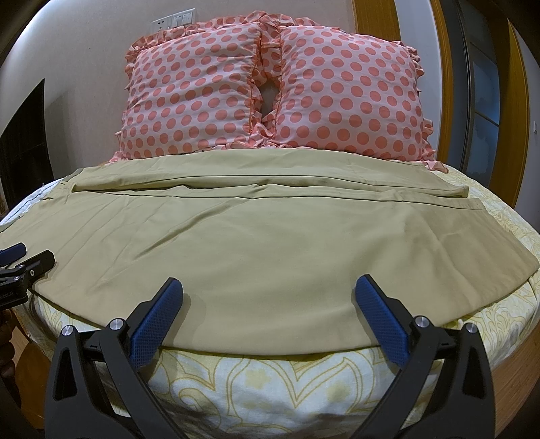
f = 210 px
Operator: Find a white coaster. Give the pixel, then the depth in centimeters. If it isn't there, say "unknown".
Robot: unknown
